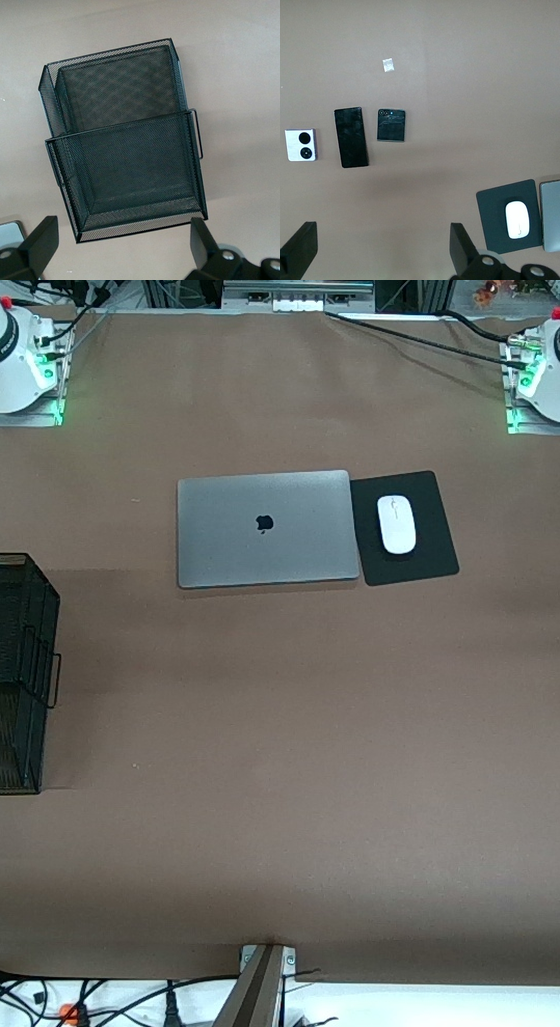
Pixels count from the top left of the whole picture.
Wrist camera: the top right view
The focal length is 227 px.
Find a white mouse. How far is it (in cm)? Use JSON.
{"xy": [518, 219], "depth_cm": 61.2}
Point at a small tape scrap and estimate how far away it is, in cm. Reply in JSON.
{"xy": [389, 64], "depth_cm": 56.5}
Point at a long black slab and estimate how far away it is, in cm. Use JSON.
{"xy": [351, 137], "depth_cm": 59.3}
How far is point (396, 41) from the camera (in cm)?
55.3
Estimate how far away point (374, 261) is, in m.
0.669
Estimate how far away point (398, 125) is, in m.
0.588
